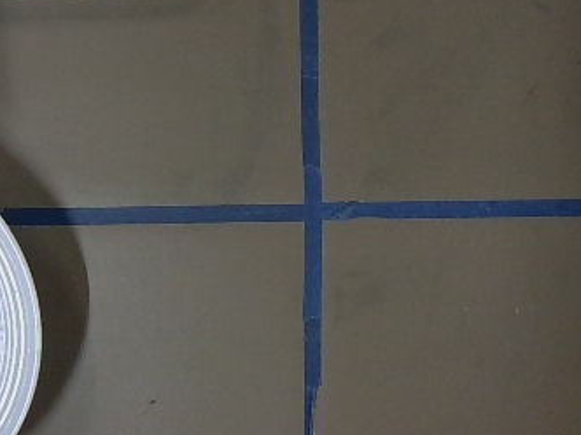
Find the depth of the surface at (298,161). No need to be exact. 46 centimeters
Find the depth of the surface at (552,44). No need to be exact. 45 centimeters
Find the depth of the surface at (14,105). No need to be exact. 46 centimeters
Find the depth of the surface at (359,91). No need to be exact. 46 centimeters
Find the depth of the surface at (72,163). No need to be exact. 46 centimeters
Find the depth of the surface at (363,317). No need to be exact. 48 centimeters
